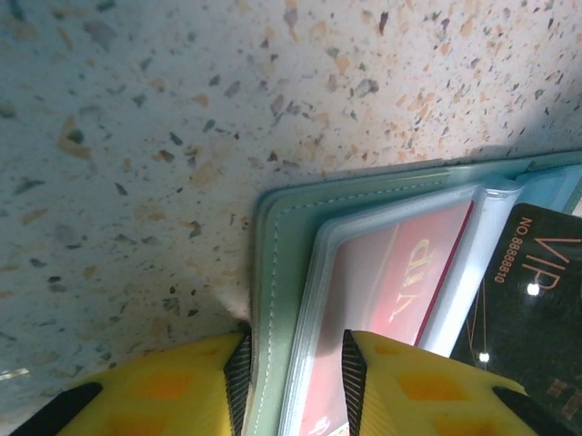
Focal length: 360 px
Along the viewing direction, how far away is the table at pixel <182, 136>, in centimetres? about 5.7 centimetres
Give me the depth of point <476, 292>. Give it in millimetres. about 126 millimetres
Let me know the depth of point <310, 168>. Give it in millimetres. about 75 millimetres
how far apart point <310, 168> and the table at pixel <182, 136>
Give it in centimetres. about 2.8 centimetres
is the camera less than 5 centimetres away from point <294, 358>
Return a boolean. false
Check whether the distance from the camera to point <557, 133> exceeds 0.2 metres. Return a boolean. false
